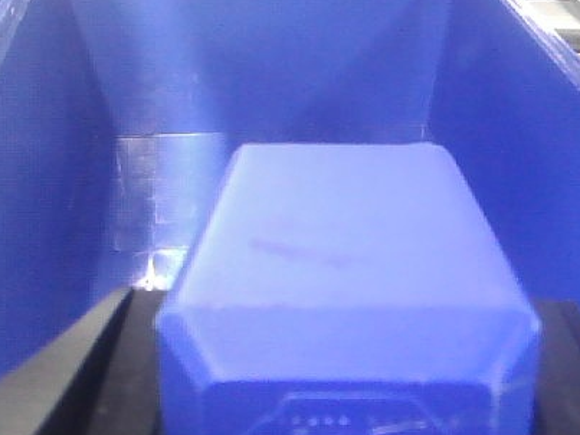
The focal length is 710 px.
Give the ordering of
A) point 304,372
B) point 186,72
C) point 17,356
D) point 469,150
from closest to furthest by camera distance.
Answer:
1. point 304,372
2. point 17,356
3. point 469,150
4. point 186,72

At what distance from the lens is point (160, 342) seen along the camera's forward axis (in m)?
0.085

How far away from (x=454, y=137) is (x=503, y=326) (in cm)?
53.1

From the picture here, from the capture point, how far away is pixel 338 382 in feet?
0.246

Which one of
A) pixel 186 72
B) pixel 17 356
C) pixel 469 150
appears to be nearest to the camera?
pixel 17 356

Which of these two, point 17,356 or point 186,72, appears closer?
point 17,356

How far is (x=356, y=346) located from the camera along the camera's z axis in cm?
7.9

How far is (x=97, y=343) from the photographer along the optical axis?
9.8cm

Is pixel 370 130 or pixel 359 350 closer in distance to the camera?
pixel 359 350

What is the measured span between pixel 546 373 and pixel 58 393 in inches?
2.41

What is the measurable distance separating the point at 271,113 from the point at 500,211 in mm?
232

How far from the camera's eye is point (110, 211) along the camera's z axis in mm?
566

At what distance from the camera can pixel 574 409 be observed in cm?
8.7

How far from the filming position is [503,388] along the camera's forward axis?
0.254 feet

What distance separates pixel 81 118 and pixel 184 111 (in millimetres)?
97

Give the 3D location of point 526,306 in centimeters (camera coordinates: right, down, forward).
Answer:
(2.8, 1.1, 8.3)

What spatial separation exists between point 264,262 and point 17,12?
0.433m

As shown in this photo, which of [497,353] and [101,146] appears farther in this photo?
[101,146]

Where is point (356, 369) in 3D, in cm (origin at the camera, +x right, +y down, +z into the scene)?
(0.7, 1.6, 7.6)

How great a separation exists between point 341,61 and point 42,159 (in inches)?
10.77

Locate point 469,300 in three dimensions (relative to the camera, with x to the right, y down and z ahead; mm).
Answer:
(21, 10, 84)

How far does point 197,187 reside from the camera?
0.589 metres

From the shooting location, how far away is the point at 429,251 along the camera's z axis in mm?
95
